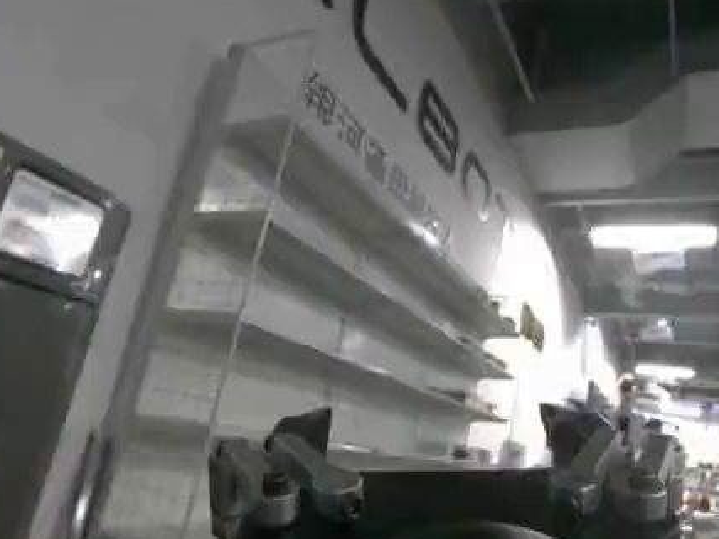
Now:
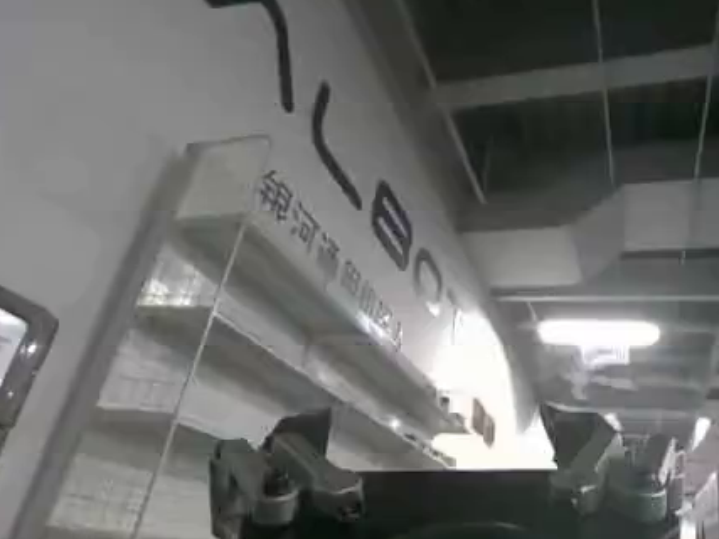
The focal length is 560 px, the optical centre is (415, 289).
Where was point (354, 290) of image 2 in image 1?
[403, 195]
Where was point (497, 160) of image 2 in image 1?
[548, 55]
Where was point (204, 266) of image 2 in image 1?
[256, 172]
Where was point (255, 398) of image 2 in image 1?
[312, 301]
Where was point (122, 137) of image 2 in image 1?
[165, 40]
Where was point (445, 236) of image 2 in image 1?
[493, 139]
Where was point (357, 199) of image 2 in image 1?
[402, 101]
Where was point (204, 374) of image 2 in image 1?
[264, 277]
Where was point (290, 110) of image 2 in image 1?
[330, 5]
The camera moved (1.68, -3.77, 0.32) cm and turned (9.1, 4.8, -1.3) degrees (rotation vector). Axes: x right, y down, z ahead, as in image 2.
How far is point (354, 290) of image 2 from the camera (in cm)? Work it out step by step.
Same point in image 1: (403, 195)
Lens distortion: small
Without the rotation = (403, 195) rotated by (-9.1, -4.8, 1.3) degrees = (357, 284)
Shift in y = 284 - 290 = -6 px, too small to triangulate
Depth ~ 345.9 cm
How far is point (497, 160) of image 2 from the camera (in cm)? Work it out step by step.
Same point in image 1: (548, 55)
Lens distortion: small
Without the rotation = (548, 55) rotated by (-9.1, -4.8, 1.3) degrees = (498, 159)
Shift in x = 498 - 497 = 1 px, too small to triangulate
Depth ~ 614.5 cm
